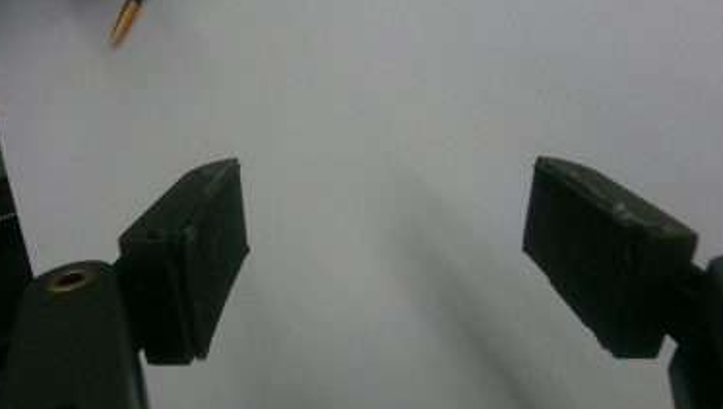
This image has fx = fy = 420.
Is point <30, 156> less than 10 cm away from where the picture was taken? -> no
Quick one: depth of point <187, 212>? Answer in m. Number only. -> 0.076
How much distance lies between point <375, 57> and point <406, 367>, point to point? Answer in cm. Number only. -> 14.6
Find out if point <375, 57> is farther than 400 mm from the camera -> no
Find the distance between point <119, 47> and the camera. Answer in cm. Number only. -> 26.9
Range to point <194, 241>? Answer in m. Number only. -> 0.074
